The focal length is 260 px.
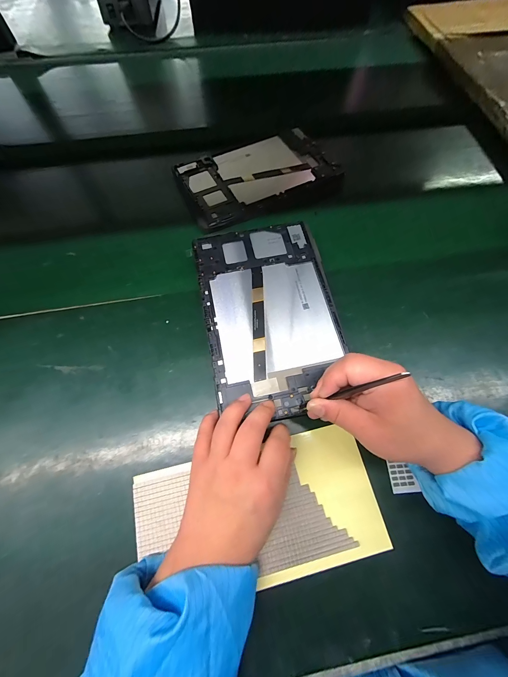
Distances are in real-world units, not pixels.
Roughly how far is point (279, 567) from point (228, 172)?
0.519 m

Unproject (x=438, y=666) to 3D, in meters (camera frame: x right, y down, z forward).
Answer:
(0.148, 0.263, 0.212)

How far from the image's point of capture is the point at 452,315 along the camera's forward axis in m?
0.347

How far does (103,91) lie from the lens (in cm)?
70.1

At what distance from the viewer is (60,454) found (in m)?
0.276

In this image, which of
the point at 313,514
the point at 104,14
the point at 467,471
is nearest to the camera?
the point at 467,471

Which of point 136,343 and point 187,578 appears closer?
point 187,578

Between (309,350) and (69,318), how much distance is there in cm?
29.7

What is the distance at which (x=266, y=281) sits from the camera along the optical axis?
325mm

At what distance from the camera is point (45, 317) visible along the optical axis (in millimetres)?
331

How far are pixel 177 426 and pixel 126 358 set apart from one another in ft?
0.336

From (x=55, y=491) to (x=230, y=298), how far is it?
0.885 feet

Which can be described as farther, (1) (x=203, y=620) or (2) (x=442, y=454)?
(2) (x=442, y=454)

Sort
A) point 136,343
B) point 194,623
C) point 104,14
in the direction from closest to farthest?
point 194,623, point 136,343, point 104,14

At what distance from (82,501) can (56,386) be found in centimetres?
12.6

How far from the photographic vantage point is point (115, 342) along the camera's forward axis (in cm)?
32.2

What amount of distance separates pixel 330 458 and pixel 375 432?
0.087 meters

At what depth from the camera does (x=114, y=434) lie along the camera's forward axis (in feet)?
0.933

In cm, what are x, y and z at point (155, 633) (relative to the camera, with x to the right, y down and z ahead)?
(-6.1, 18.3, 16.4)

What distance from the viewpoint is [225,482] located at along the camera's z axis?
0.216m

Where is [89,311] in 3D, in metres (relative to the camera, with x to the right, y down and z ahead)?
(-0.209, -0.034, 0.336)

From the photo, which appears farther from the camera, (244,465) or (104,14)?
(104,14)

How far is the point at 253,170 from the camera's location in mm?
431
